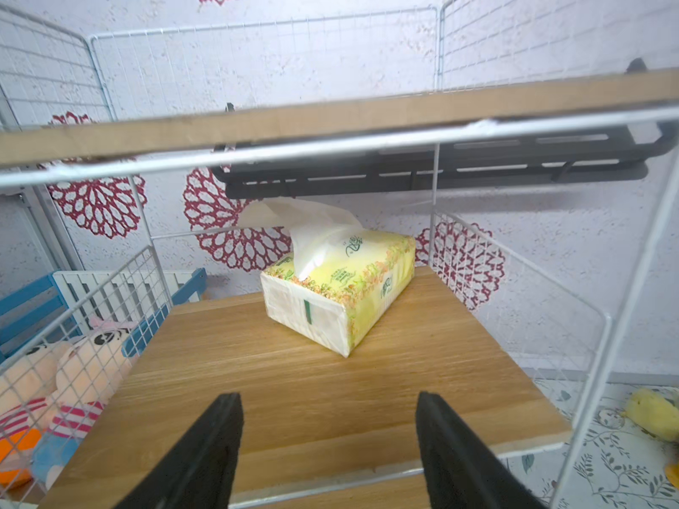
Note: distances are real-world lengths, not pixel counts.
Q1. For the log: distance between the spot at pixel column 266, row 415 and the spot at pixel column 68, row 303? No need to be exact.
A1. The spot at pixel column 266, row 415 and the spot at pixel column 68, row 303 sit about 0.55 metres from each other.

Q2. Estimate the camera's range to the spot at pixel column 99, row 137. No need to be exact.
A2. The distance from the camera to the spot at pixel column 99, row 137 is 0.08 metres.

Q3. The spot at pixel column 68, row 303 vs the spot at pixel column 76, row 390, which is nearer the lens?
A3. For the spot at pixel column 68, row 303 versus the spot at pixel column 76, row 390, closer to the camera is the spot at pixel column 76, row 390.

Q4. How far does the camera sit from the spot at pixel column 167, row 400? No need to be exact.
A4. The estimated depth of the spot at pixel column 167, row 400 from the camera is 0.20 metres.

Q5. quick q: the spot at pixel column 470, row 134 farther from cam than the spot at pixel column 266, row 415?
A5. No.

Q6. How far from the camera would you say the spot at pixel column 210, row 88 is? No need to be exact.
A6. The distance from the camera to the spot at pixel column 210, row 88 is 0.43 metres.

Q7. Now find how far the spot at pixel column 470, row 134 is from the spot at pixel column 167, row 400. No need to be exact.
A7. The segment joining the spot at pixel column 167, row 400 and the spot at pixel column 470, row 134 has a length of 0.24 metres.

